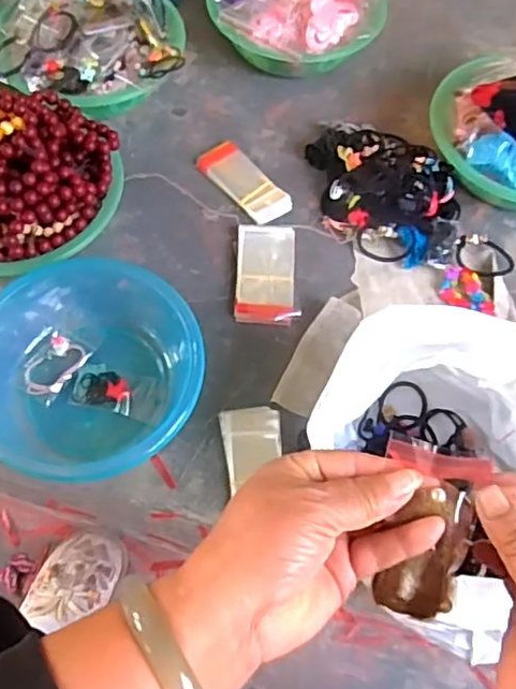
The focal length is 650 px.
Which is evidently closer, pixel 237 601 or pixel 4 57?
pixel 237 601

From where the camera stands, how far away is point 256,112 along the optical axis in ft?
2.837

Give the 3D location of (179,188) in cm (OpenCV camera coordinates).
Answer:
(-9.8, -19.5, 80.9)

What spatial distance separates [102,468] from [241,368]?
0.610ft

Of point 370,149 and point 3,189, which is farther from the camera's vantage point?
point 370,149

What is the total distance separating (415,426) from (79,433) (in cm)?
34.4

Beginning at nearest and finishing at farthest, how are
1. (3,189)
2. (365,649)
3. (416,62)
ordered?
1. (3,189)
2. (365,649)
3. (416,62)

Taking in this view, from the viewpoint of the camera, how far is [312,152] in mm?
828

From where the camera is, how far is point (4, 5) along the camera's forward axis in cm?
81.7

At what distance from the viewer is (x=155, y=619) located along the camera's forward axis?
10.64 inches

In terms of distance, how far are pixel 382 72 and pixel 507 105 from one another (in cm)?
26.3

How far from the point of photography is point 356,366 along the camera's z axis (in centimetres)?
58.5

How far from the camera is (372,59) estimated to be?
36.87 inches

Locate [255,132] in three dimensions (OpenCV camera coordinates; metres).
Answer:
(-0.003, -0.278, 0.850)

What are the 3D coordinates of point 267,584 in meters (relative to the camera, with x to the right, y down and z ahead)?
(0.004, 0.103, 0.279)

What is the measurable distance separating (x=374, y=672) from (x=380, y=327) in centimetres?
42.4

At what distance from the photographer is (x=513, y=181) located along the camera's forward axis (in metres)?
0.764

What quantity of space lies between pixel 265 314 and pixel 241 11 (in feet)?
1.358

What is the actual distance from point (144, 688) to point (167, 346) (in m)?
0.442

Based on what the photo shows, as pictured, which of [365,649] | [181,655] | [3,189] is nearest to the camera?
[181,655]

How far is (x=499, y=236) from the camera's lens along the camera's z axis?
805 mm

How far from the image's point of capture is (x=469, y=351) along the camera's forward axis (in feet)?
1.903

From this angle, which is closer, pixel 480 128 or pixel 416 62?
pixel 480 128
